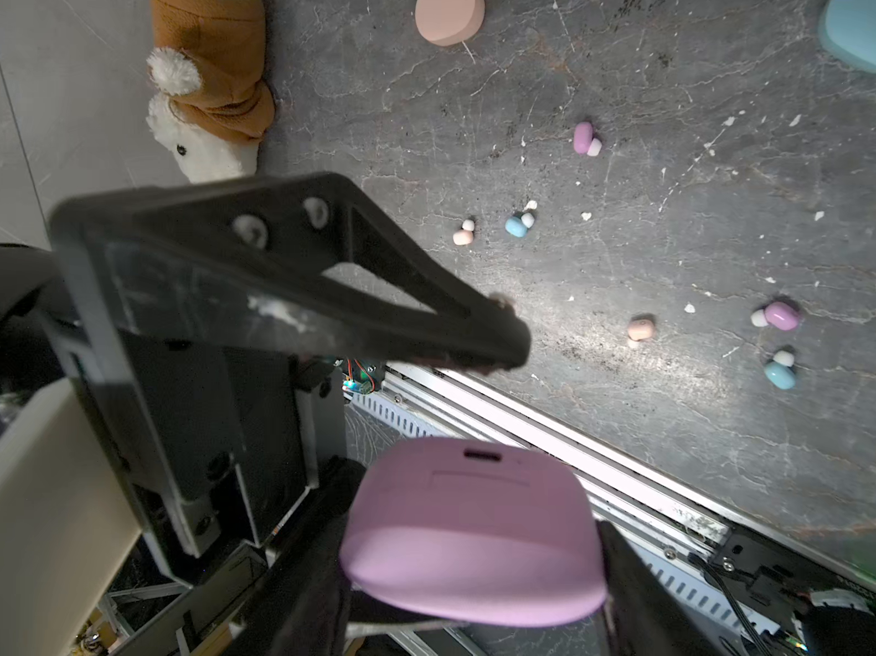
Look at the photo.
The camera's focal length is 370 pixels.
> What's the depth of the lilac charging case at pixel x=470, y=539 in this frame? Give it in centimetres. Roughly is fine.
7
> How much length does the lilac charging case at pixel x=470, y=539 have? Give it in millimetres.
53
